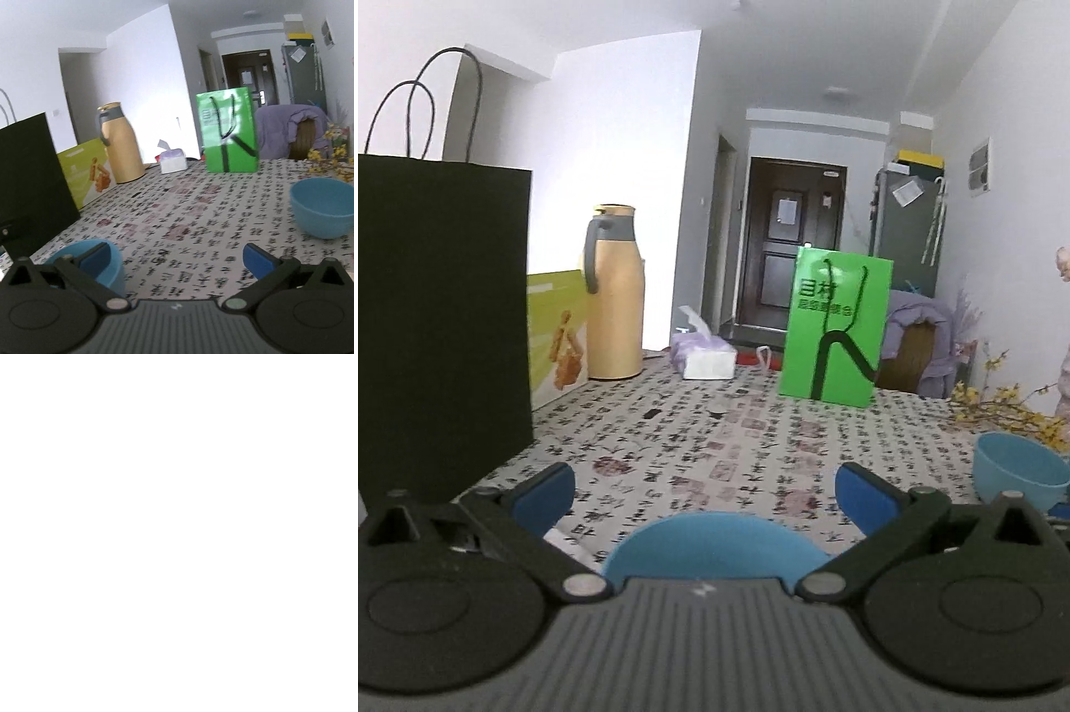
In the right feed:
the tan thermos @ (615,295) len ... 0.336 metres
viewer distance to the tall black paper bag @ (419,328) ... 0.305 metres
the blue bowl @ (715,542) → the green bag @ (836,328) length ... 0.545 metres
